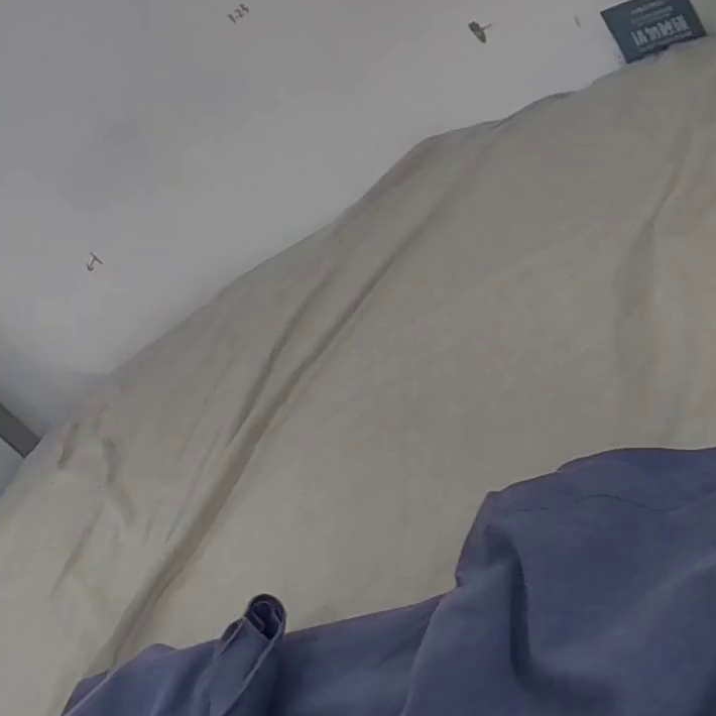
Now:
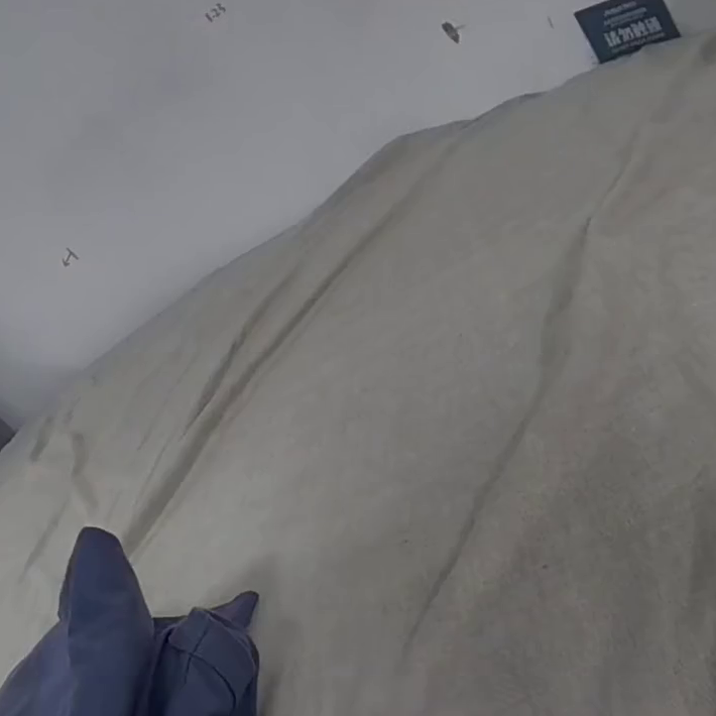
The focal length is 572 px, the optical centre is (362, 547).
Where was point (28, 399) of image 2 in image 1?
[53, 406]
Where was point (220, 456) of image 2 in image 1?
[269, 463]
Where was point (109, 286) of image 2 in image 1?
[135, 291]
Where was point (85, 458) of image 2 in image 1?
[118, 465]
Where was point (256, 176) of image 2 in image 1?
[283, 179]
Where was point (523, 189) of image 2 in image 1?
[571, 189]
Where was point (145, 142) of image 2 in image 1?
[170, 146]
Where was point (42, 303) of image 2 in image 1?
[67, 308]
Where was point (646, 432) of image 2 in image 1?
out of view
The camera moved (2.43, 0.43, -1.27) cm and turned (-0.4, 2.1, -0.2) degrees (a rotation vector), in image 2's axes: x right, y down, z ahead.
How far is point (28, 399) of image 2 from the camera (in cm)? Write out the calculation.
In image 1: (53, 406)
Lens distortion: too large to triangulate
Estimated depth ≈ 149.7 cm
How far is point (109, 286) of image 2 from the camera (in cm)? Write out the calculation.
In image 1: (135, 291)
Lens distortion: too large to triangulate
Estimated depth ≈ 121.3 cm
